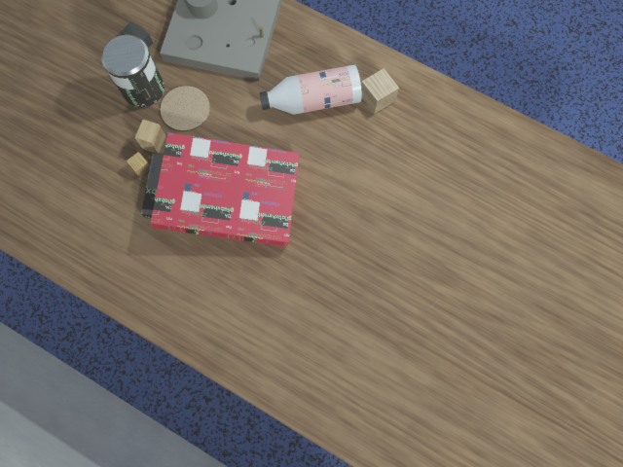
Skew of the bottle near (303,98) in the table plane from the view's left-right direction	12 degrees
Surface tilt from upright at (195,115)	90 degrees
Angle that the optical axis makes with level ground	74 degrees
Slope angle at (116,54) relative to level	0 degrees
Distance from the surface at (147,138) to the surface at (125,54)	5 in
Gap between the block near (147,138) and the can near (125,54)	2 in
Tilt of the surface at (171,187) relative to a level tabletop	8 degrees
